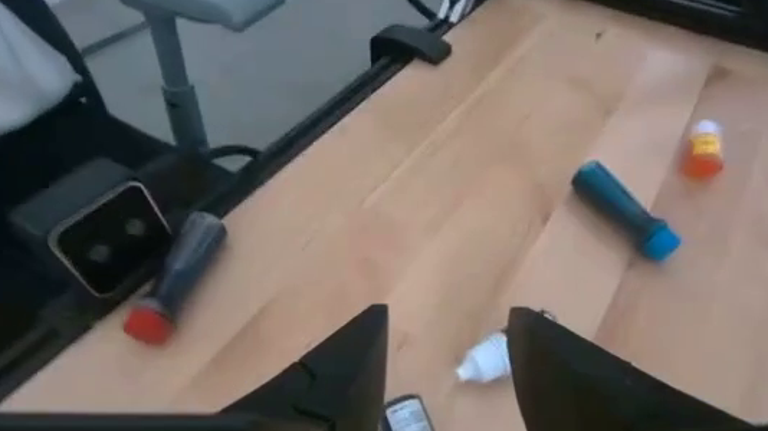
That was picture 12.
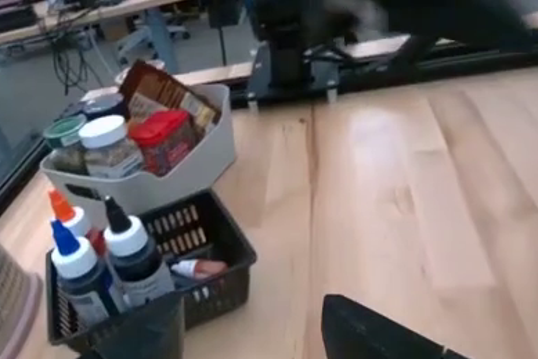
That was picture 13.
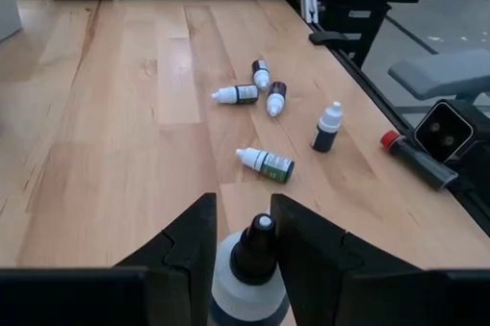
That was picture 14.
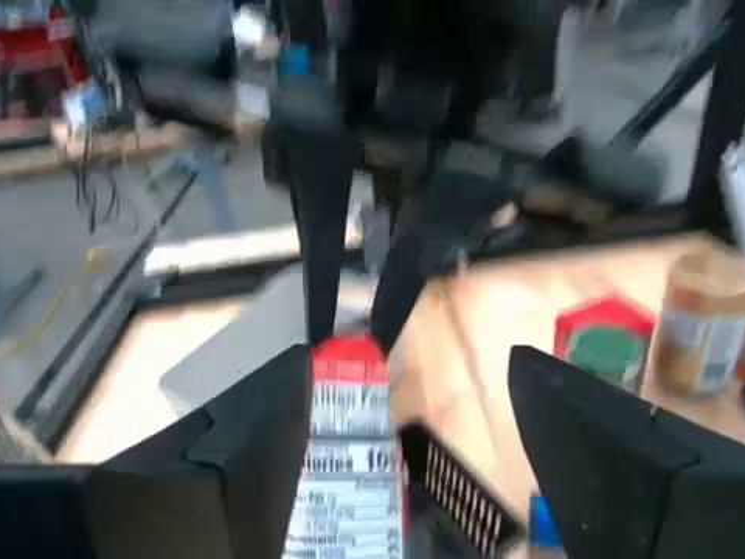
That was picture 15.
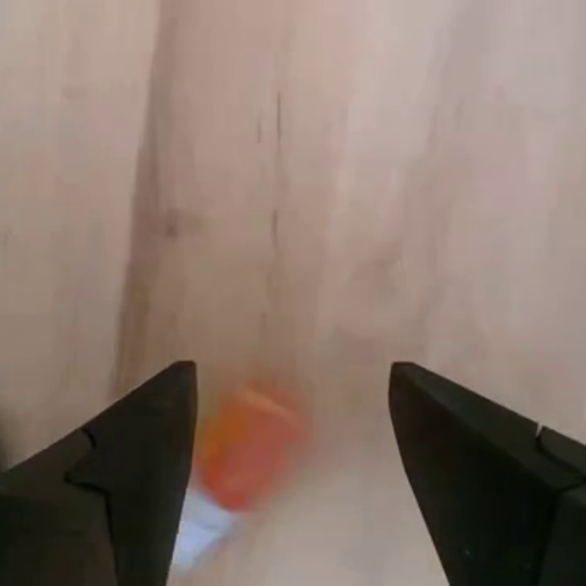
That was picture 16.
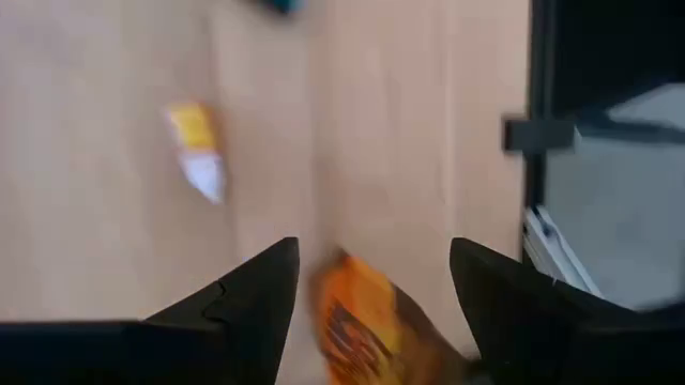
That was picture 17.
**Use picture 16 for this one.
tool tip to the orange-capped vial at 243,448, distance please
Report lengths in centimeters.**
2.6 cm

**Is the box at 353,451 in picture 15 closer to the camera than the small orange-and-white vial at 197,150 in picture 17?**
Yes

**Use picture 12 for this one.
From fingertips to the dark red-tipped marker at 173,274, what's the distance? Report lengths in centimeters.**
15.7 cm

